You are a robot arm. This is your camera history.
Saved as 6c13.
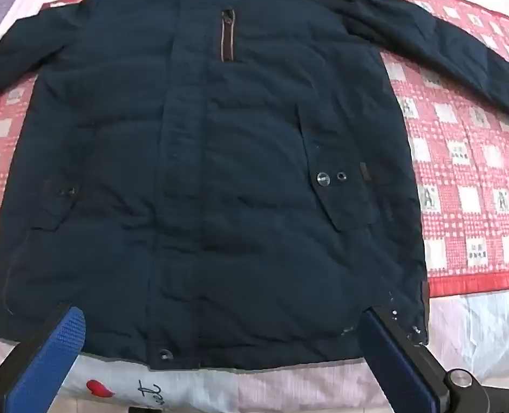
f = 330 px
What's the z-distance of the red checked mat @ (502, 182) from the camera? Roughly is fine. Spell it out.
forty-four centimetres
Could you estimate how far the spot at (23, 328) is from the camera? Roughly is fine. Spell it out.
thirty-three centimetres
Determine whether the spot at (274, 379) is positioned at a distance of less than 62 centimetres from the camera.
yes
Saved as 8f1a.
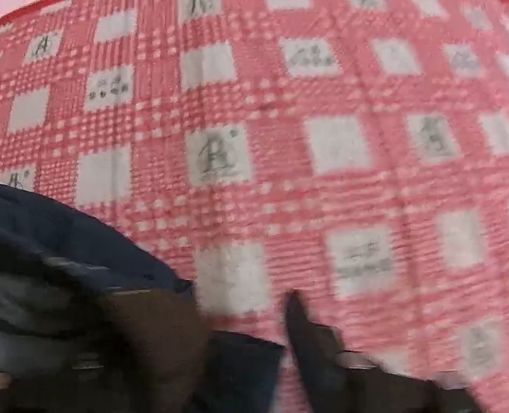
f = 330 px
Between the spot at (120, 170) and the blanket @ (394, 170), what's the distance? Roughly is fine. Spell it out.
nineteen centimetres
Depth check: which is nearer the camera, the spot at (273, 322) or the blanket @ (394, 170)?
the spot at (273, 322)
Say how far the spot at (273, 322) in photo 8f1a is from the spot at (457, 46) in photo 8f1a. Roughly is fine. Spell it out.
thirty-two centimetres
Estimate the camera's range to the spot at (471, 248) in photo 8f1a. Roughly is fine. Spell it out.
twenty-one centimetres
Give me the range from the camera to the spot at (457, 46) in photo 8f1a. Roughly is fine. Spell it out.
twenty-seven centimetres
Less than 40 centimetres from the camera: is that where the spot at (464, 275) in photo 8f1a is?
yes
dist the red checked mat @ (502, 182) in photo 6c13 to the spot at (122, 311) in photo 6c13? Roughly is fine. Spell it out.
sixty centimetres
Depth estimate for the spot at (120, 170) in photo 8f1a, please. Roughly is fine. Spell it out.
twenty-one centimetres
